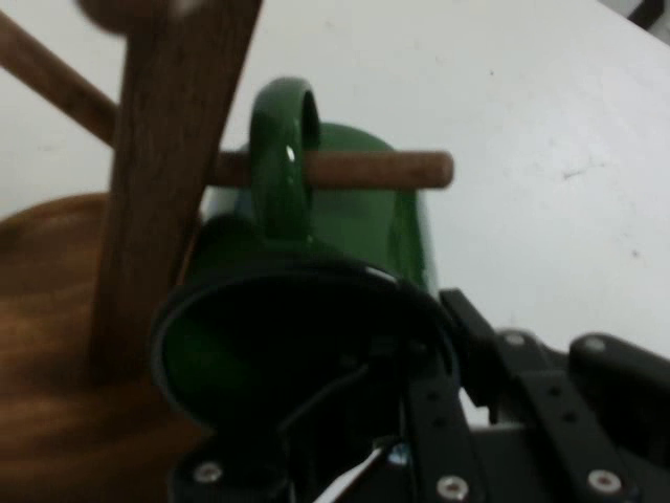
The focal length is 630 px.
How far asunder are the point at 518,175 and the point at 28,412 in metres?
0.33

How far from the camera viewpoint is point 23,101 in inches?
12.06

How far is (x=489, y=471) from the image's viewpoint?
0.346ft

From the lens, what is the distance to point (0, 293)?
24.3 cm

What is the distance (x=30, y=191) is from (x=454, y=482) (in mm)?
251

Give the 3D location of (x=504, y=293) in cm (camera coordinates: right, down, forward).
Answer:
(9.8, 2.5, 37.0)

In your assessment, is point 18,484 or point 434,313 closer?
point 434,313

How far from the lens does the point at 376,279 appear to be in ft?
0.49

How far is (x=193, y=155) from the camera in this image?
0.491 feet

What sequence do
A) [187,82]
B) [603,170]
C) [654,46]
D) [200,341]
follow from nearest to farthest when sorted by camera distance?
[187,82] < [200,341] < [603,170] < [654,46]

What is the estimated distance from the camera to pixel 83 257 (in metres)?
0.26

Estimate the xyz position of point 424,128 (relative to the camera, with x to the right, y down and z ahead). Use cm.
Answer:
(5.9, -8.1, 41.9)

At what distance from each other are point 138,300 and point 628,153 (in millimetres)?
431

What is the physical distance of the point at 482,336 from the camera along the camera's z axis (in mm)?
156

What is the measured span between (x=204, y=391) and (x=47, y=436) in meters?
0.08

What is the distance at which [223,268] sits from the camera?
0.474 feet

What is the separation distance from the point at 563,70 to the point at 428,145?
19.0 cm

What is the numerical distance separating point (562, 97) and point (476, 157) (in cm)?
13.1

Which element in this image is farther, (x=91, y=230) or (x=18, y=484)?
(x=91, y=230)

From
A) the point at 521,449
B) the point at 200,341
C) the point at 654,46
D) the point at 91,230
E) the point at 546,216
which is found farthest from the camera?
the point at 654,46

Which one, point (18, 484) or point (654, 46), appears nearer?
point (18, 484)

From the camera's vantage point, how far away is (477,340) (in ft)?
0.51

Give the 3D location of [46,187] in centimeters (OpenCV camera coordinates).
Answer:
(-13.0, -2.9, 28.8)
